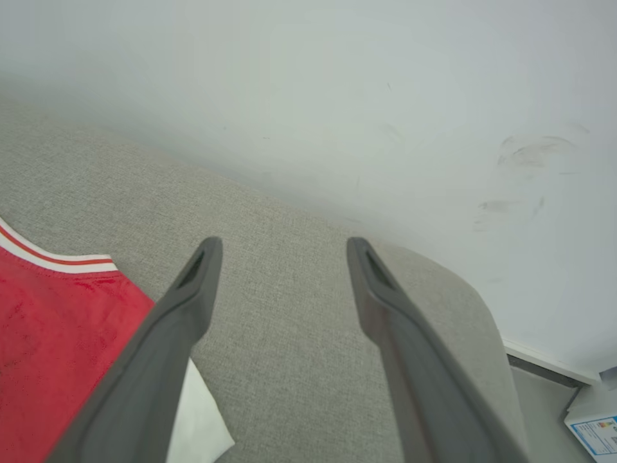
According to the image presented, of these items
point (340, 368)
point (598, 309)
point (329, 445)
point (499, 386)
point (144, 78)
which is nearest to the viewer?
point (329, 445)

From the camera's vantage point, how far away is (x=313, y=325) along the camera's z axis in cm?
27.8

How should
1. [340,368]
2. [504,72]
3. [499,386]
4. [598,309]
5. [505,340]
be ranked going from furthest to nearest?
[505,340], [598,309], [504,72], [499,386], [340,368]

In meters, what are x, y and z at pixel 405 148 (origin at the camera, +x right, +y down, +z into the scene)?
(0.141, -0.121, 0.465)

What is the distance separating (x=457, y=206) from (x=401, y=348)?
19.64 inches

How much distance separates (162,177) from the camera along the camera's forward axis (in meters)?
0.33

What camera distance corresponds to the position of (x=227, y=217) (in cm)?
32.5

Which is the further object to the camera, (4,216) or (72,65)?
(72,65)

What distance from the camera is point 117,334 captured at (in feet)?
0.69

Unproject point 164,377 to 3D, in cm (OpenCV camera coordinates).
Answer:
(-3.0, 3.1, 6.4)

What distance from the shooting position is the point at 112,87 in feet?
1.52

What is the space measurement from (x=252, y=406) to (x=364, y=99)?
38.6cm

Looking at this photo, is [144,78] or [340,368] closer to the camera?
[340,368]

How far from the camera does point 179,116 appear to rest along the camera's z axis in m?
0.48

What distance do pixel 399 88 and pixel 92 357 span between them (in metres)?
0.43

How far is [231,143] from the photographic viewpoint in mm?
502

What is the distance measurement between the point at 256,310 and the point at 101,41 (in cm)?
46.1

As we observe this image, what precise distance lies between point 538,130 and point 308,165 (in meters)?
0.31

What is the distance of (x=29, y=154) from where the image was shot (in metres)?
0.28

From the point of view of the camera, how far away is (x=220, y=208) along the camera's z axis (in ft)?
1.09

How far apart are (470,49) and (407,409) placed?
42.9cm

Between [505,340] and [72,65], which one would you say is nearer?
[72,65]

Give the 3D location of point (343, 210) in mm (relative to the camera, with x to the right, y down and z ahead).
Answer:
(61, -37, 558)
